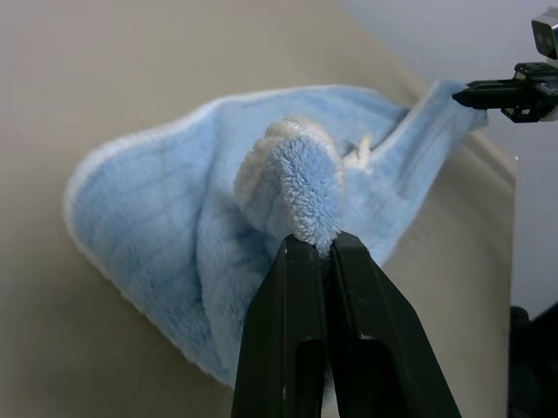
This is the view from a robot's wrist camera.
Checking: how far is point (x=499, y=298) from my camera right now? Roughly 11.9 inches from the viewpoint.
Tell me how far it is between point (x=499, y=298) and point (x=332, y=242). Straight line: 11.6 inches.
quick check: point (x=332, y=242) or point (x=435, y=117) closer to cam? Point (x=332, y=242) is nearer the lens.
